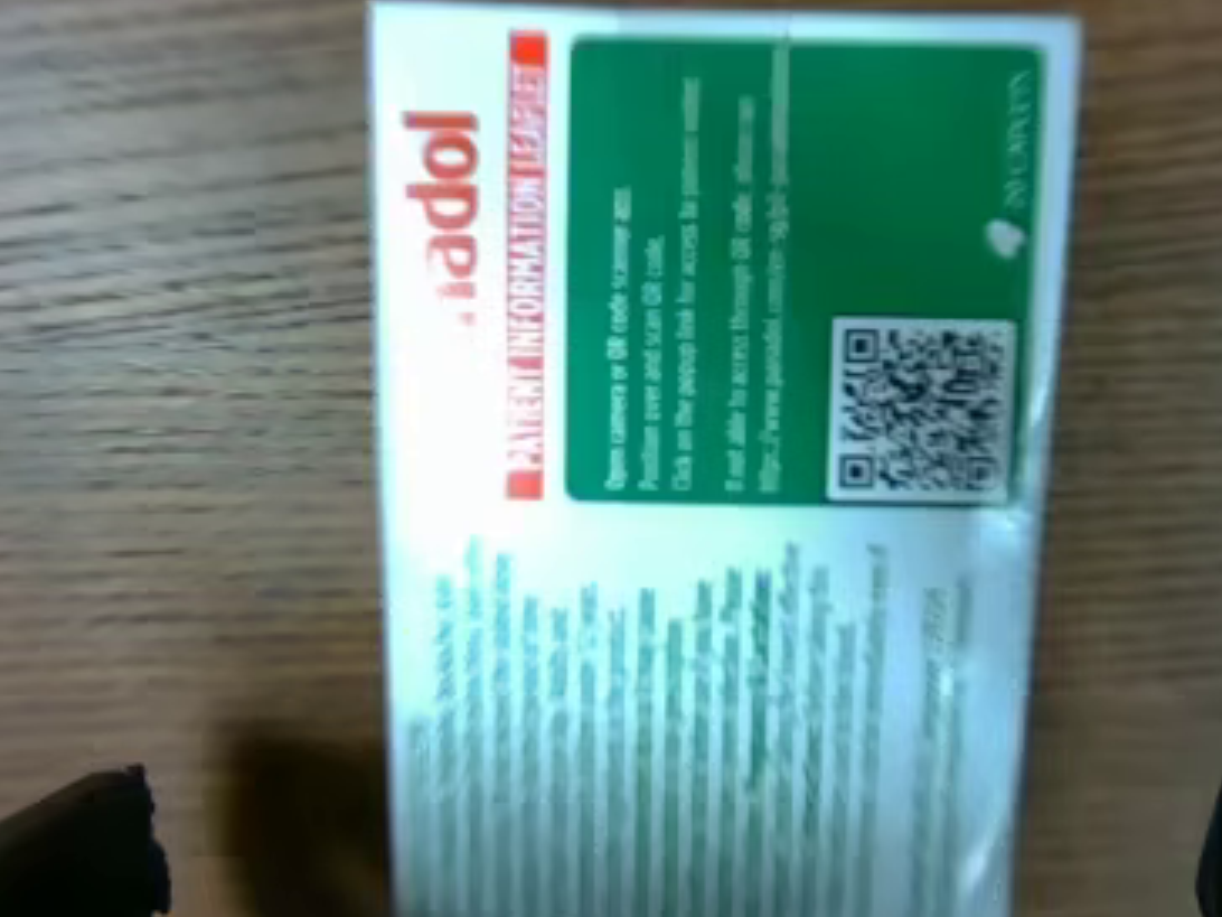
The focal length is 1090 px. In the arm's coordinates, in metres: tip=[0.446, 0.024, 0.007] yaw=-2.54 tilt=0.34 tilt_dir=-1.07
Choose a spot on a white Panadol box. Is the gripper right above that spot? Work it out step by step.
White Panadol box: at (720, 206)
Going straight down, the gripper lands at: (674, 829)
Offset right in the picture ~ 0.003 m
Offset up in the picture ~ 0.052 m
Picture right, in the arm's axes = (cos(yaw), sin(yaw)) = (cos(-2.54), sin(-2.54)) = (-0.824, -0.566)
Picture up, in the arm's axes = (-sin(yaw), cos(yaw)) = (0.566, -0.824)
Move = offset right * picture right + offset up * picture up = 0.003 * (-0.824, -0.566) + 0.052 * (0.566, -0.824) = (0.027, -0.045) m
Goal = tip + move = (0.446, 0.024) + (0.027, -0.045) = (0.473, -0.021) m
Length of the move = sqrt(0.027**2 + (-0.045)**2) = 0.052 m
Lined up (within 0.02 m)? 0.052 >= 0.02, so no
